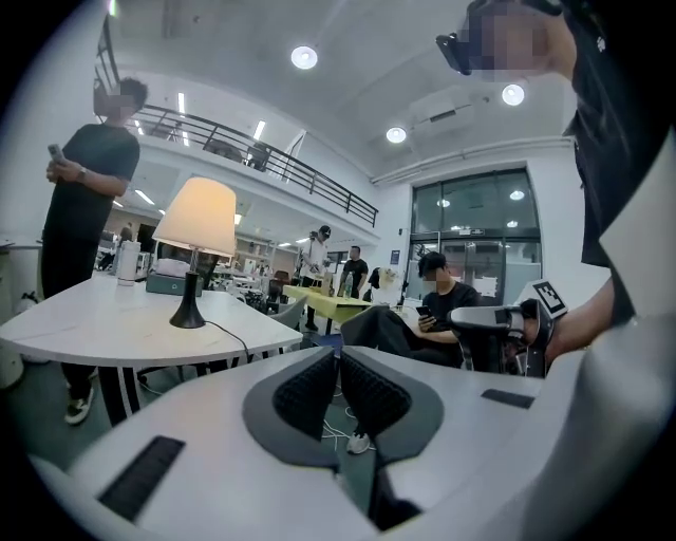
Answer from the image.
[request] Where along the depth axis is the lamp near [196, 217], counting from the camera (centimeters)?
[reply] 26.5cm.
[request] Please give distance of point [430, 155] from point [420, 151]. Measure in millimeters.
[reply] 323mm.
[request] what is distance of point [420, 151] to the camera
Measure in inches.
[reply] 146.8in.
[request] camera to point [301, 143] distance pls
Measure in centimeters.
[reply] 349.7cm.
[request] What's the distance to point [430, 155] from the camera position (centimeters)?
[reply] 374.6cm.
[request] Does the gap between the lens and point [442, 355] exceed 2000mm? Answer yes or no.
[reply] No.
